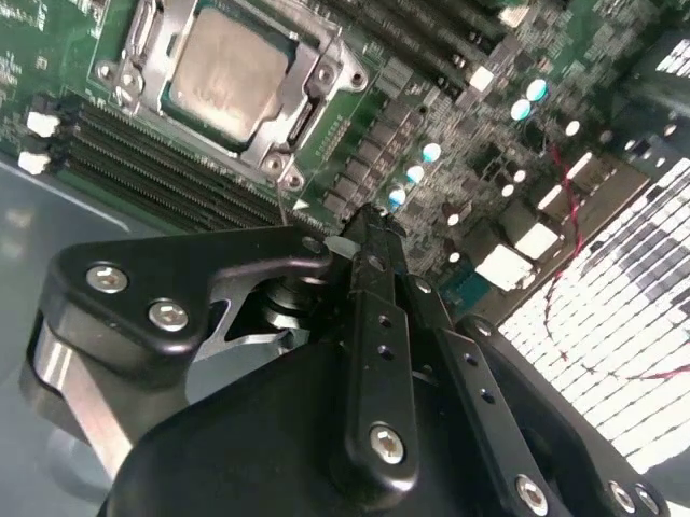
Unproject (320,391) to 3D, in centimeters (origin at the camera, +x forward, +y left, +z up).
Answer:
(7.6, 0.4, -2.4)

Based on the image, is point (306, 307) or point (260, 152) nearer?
point (306, 307)

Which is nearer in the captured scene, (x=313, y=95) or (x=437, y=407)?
(x=437, y=407)

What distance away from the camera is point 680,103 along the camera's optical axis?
0.510 ft

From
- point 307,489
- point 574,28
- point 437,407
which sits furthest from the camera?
point 574,28

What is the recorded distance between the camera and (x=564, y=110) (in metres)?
0.19

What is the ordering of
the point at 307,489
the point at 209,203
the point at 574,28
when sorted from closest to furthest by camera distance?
the point at 307,489, the point at 574,28, the point at 209,203

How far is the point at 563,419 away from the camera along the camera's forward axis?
3.57 inches

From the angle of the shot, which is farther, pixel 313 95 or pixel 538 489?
pixel 313 95

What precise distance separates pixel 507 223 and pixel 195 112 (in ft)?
0.50

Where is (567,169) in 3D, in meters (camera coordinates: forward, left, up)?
(0.190, -0.101, 0.039)

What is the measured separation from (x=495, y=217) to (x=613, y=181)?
5.3 centimetres

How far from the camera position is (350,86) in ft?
0.60

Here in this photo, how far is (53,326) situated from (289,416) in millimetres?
40

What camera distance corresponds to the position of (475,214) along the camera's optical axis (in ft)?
0.71

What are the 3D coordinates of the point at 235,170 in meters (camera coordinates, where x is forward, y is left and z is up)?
(0.207, 0.052, 0.042)

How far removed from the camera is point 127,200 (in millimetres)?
216

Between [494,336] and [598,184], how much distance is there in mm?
119

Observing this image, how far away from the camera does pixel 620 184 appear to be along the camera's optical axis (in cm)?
18.0

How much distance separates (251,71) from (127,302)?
13.7 centimetres

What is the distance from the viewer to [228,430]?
0.06 metres

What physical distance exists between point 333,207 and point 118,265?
0.467ft

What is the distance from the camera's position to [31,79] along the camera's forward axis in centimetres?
18.7
